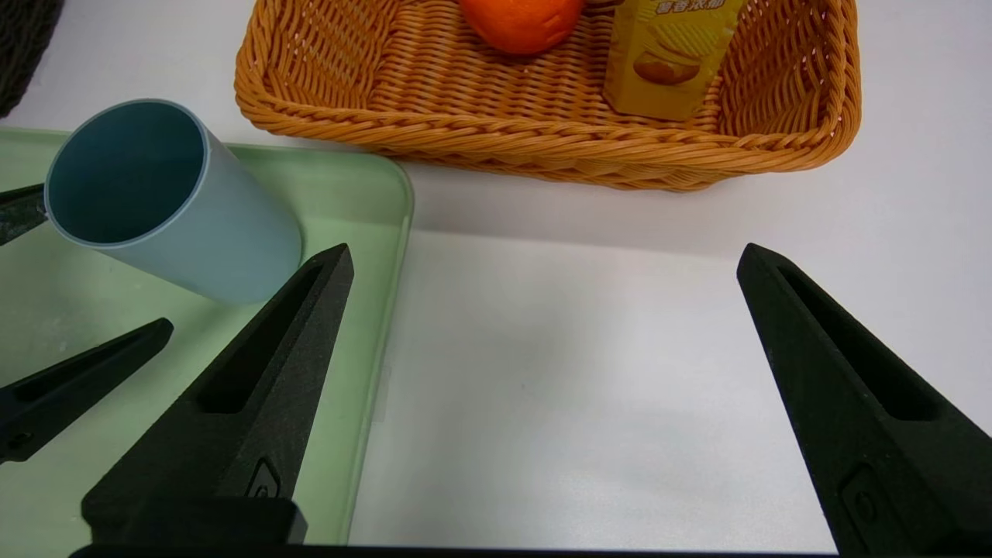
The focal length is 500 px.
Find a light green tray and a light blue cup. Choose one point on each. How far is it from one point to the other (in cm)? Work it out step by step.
Light green tray: at (77, 299), depth ≈ 31.0 cm
Light blue cup: at (156, 200), depth ≈ 25.8 cm
Difference in the image plane ≈ 10.0 cm
Depth difference = 31.0 − 25.8 = 5.2 cm
Total distance = √(difference in the image plane² + depth difference²) = √(10.0² + 5.2²) = 11.3 cm
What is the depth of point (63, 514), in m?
0.268
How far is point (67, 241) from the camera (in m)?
0.324
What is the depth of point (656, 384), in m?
0.272
